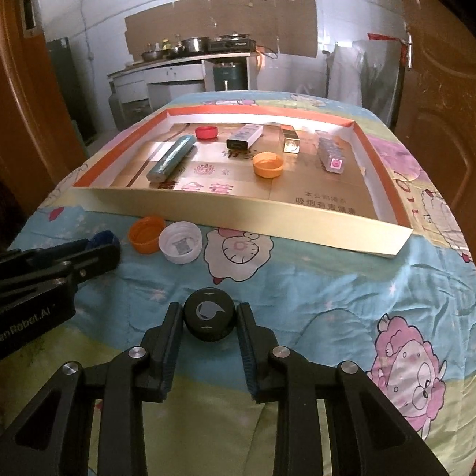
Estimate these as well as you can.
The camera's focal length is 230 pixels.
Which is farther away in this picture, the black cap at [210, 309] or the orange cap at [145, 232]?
the orange cap

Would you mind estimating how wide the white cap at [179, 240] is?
3.1 cm

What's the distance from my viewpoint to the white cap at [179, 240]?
16.0 cm

